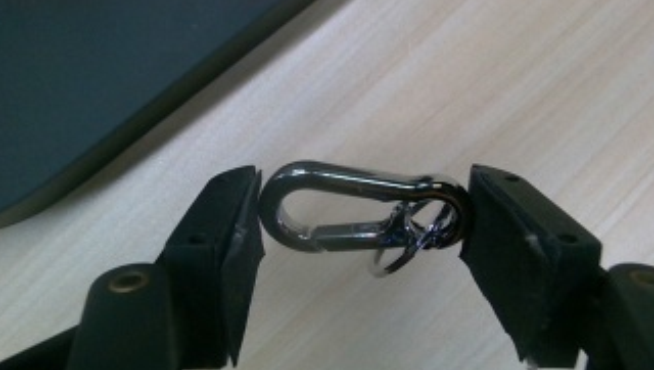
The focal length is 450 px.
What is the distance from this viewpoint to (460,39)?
17.5 centimetres

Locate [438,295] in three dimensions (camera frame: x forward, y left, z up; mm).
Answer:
(176, -44, -43)

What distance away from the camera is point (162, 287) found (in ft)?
0.22

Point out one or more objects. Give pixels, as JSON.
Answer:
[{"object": "metal carabiner", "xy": [352, 213]}]

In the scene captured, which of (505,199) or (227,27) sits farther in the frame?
(227,27)

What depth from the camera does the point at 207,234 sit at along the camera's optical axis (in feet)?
0.24

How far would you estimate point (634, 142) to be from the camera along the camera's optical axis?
183 millimetres

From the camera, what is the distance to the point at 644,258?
0.605ft

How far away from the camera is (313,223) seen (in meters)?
0.17

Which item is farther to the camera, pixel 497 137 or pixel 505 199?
pixel 497 137

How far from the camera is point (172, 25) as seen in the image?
163 mm

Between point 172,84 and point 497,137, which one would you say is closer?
point 172,84

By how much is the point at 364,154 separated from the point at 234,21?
0.233 feet

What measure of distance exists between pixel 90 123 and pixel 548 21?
0.18 m

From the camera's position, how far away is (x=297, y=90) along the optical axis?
0.17 metres

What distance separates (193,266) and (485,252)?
0.06 meters

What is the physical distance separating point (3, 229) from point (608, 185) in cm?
23.4

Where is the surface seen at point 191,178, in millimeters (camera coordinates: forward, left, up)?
(165, 51, 2)
